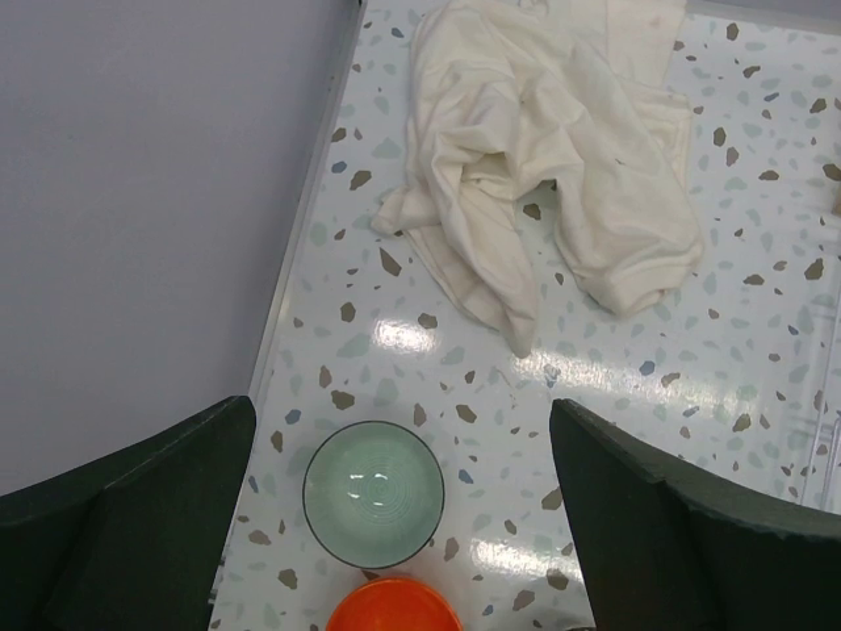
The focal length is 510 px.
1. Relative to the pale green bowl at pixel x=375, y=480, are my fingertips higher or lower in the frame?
higher
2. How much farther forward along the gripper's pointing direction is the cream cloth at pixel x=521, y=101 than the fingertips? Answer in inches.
15.8 inches
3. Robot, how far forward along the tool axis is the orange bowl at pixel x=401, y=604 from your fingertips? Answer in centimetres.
2.4 centimetres
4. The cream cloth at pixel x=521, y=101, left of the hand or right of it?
right
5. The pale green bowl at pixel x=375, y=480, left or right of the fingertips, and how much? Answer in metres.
0.038 metres to the left
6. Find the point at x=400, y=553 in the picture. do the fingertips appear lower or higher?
higher
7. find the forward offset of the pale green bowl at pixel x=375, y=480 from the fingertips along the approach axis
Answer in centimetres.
11.4 centimetres
